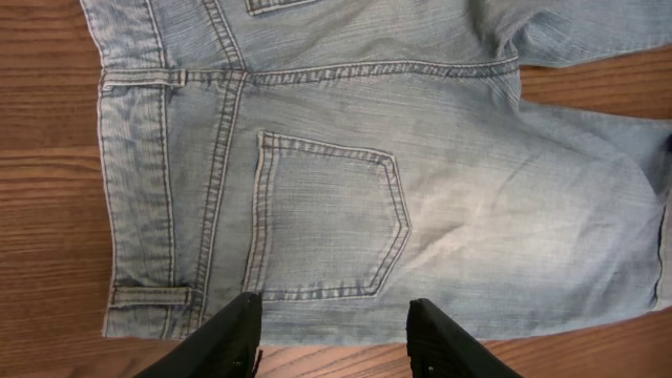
Input: Distance of the stitched back pocket at x=332, y=225 from the gripper fingertips? Measure in centimetres. Tell me briefly.
Output: The fingertips are 18.4 centimeters from the stitched back pocket at x=332, y=225.
